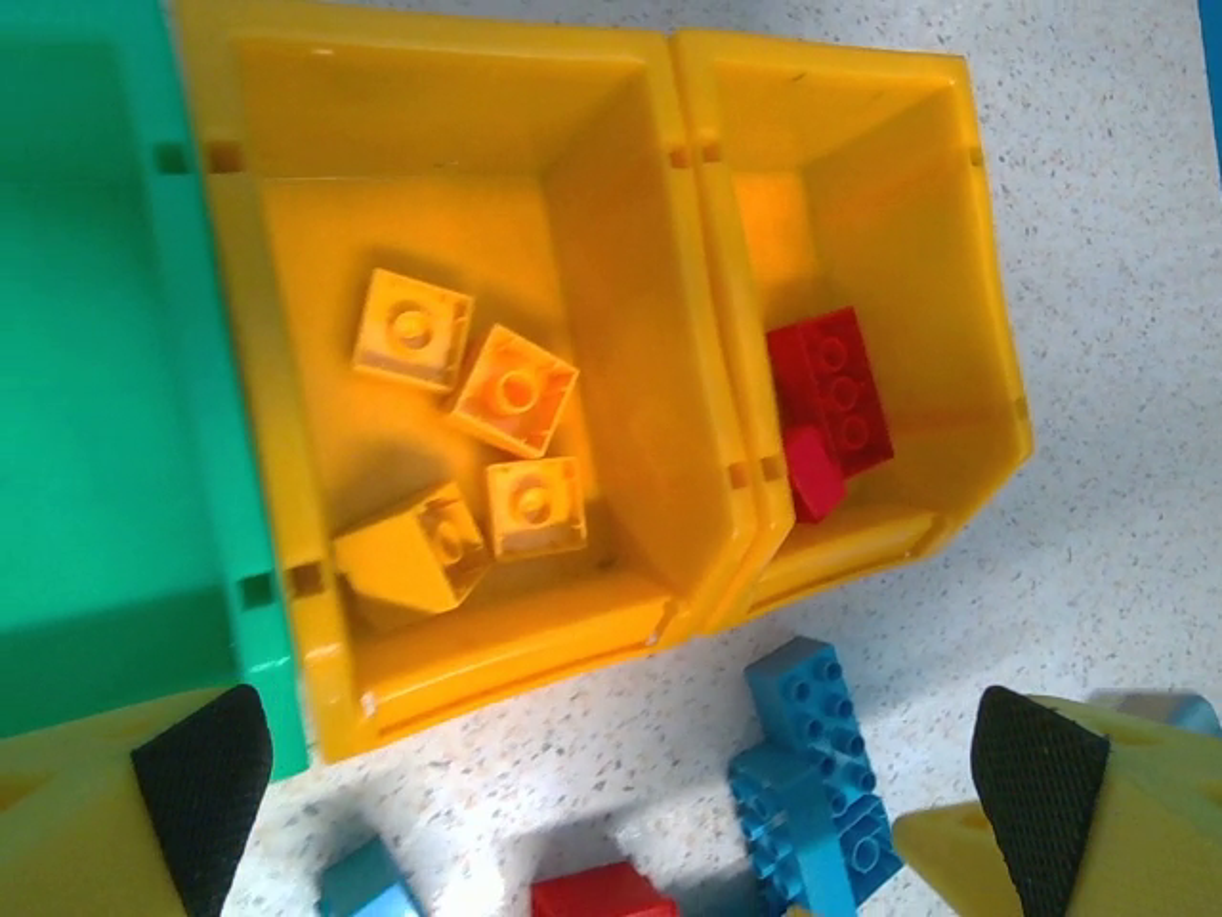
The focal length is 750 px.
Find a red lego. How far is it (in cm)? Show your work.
Location: (613, 889)
Endpoints: (531, 889), (653, 889)
Span in pixels = 653 - 531 = 122 px
True span ~ 4.2 cm
Distance = focal length * true span / span in pixels = 750 * 4.2 / 122 = 25.8 cm
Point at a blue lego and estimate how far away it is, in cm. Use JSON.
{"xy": [363, 887], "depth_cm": 21.1}
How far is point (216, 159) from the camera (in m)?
0.152
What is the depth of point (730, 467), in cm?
20.5
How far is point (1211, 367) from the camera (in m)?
0.455
